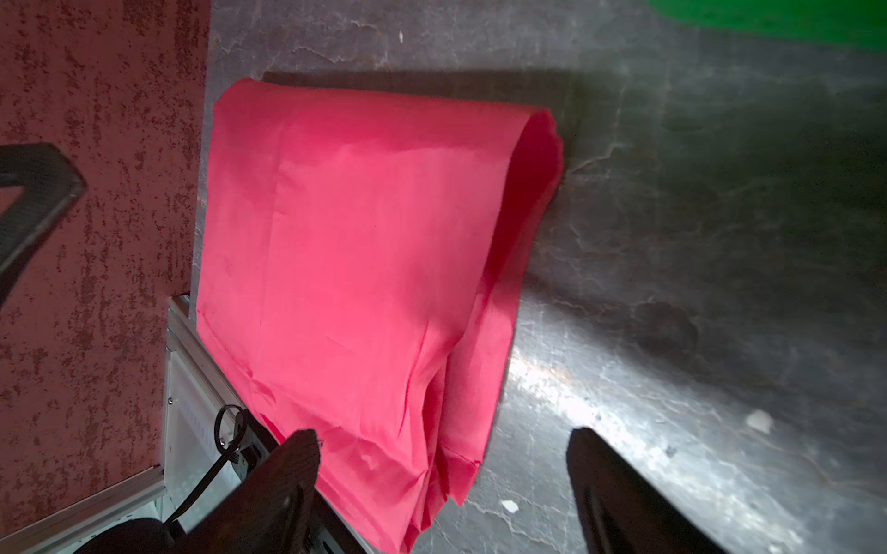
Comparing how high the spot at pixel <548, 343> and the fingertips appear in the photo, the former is higher.
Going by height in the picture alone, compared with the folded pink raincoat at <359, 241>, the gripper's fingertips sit lower.
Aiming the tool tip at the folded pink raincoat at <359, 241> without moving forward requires 3.9 cm left and 3.5 cm up.
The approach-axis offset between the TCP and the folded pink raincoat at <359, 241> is 7.7 cm.
